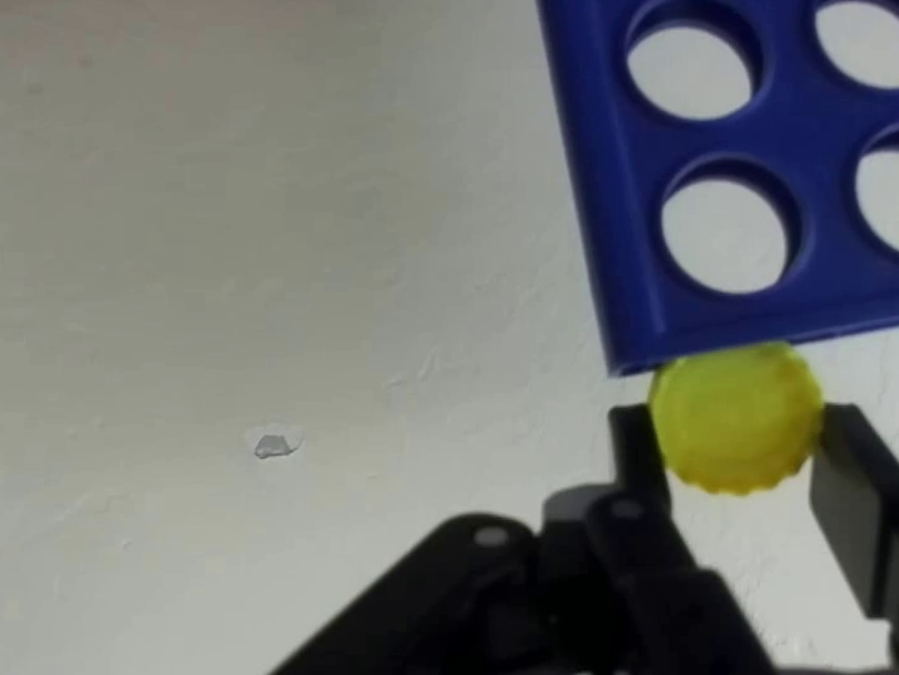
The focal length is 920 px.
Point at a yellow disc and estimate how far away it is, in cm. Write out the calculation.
Position in the image: (738, 401)
Edges: (657, 435), (821, 408)
Apparent size = √((821 - 657)² + (435 - 408)²) = 166 px
True size ≈ 2.9 cm
Depth = focal length · true size / apparent size = 920 · 2.9 / 166 = 16.1 cm
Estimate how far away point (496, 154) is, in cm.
38.2
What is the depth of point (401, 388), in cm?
35.9
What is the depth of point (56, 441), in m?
0.33
